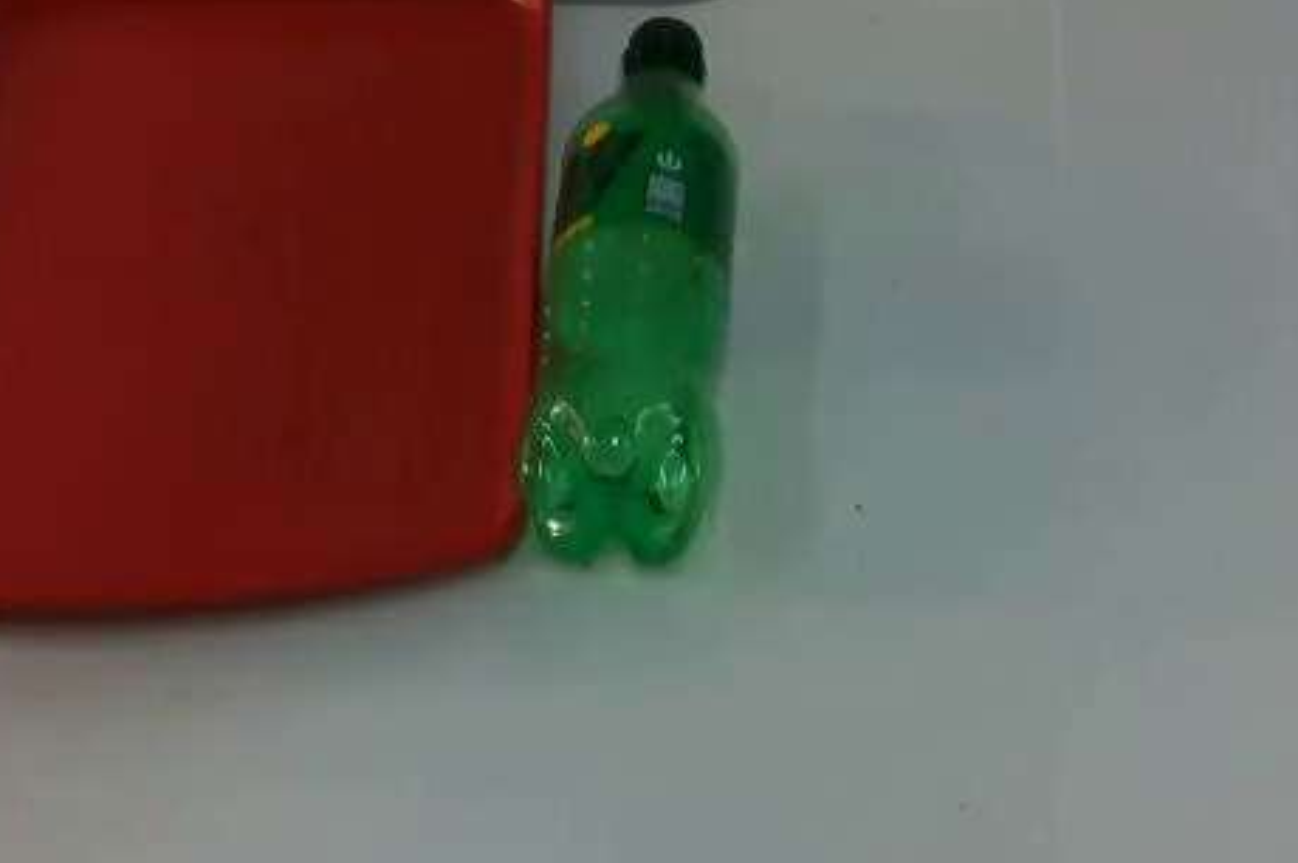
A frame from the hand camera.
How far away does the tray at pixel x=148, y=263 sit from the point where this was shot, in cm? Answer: About 62.0cm.
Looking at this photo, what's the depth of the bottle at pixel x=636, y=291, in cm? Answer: It's about 51.3cm away.
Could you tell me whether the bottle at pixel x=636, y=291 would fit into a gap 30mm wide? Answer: no
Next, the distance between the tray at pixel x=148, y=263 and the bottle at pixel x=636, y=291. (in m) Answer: Around 0.205m, point to point.
